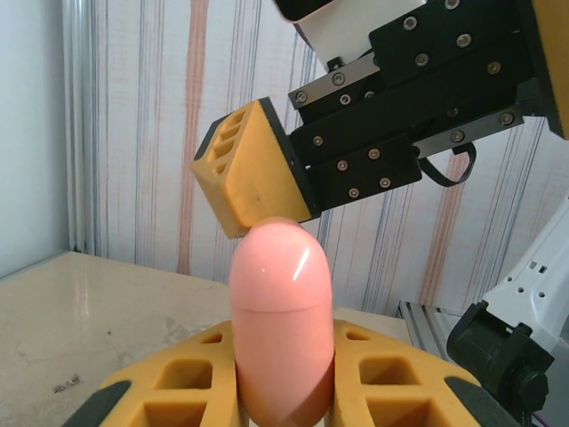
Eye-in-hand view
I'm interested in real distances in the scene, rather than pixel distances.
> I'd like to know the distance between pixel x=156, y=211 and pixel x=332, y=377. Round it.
75 centimetres.
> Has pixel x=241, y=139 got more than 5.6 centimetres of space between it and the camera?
Yes.
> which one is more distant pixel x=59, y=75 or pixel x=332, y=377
Pixel x=59, y=75.
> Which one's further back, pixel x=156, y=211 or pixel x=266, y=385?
Pixel x=156, y=211.
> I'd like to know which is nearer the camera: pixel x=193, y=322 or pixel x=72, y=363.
Pixel x=72, y=363.
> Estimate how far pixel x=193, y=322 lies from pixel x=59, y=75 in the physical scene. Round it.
62 centimetres.
